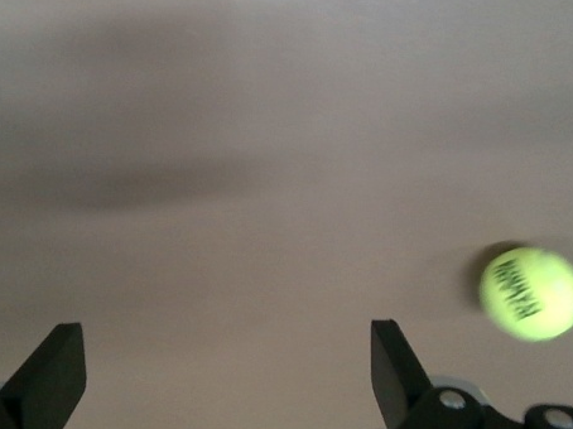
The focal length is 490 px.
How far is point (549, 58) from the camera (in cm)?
35.8
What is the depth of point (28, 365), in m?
0.122
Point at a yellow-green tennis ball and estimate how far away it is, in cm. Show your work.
Location: (530, 289)
Edges: (517, 337), (546, 251)
Span in the image = sqrt((546 - 517)^2 + (337 - 251)^2) = 91 px
True span ≈ 7.0 cm
Distance = focal length * true span / span in the image = 490 * 7.0 / 91 = 37.7 cm
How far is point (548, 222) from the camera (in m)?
0.401
